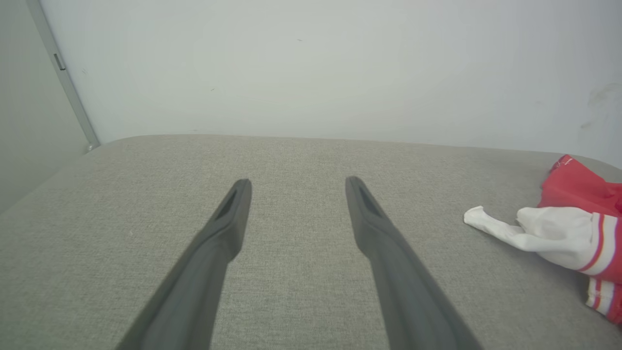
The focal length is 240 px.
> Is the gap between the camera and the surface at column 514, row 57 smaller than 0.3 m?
No.
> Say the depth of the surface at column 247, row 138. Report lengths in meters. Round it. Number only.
0.47
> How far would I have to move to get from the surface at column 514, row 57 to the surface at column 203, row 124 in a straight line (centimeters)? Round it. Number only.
79
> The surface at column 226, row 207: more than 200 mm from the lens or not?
No.
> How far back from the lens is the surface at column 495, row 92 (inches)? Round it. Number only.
24
